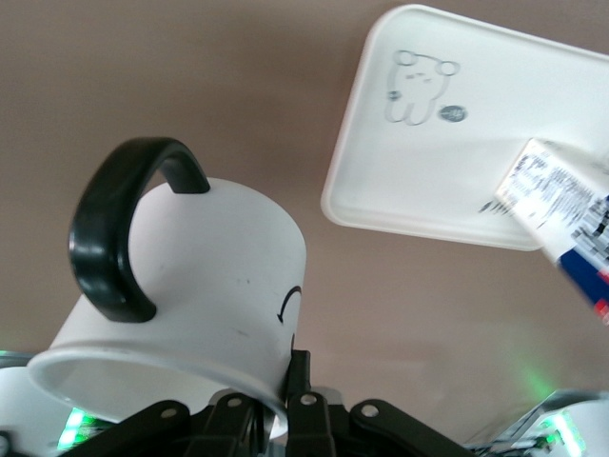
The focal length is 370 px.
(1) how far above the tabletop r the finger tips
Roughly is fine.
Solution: The tips are 25 centimetres up.
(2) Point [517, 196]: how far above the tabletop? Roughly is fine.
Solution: Its height is 3 centimetres.
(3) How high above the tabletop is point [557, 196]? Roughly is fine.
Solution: Its height is 7 centimetres.
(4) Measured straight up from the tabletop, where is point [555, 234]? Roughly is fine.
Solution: It's 9 centimetres up.
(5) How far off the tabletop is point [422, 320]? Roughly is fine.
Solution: It's 0 centimetres up.
